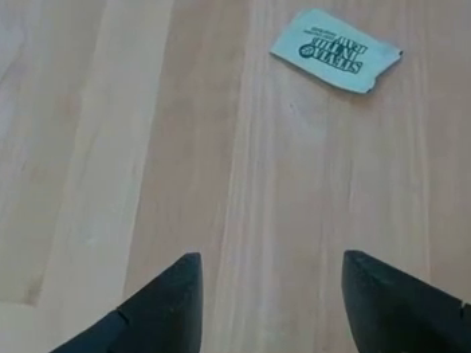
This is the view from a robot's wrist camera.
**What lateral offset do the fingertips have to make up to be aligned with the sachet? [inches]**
right by 1.8

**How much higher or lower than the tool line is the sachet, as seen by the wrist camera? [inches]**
up by 1.8

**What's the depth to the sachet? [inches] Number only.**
8.8

